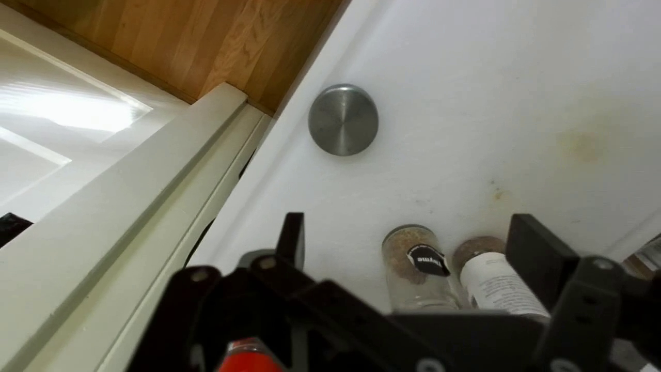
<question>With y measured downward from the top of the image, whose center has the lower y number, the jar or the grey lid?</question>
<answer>the grey lid</answer>
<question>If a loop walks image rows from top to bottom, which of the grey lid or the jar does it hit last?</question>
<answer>the jar</answer>
